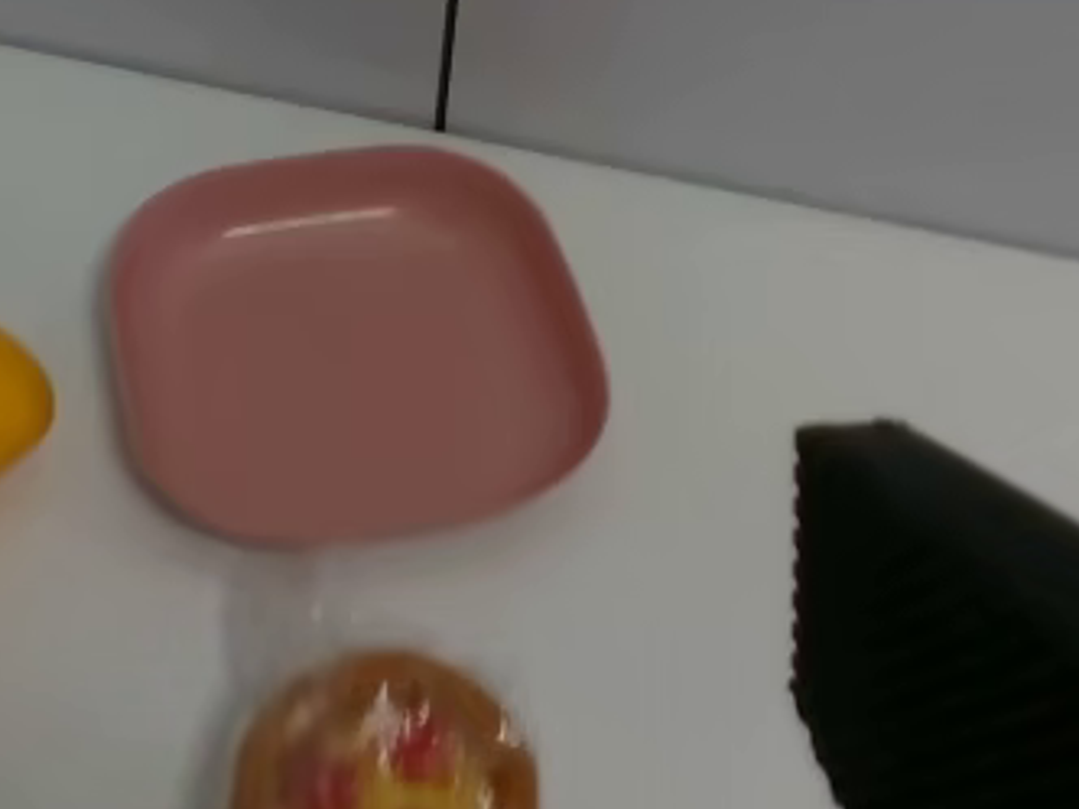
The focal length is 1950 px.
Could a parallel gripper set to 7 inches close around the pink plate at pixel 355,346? Yes
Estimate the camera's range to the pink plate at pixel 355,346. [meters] 0.546 meters
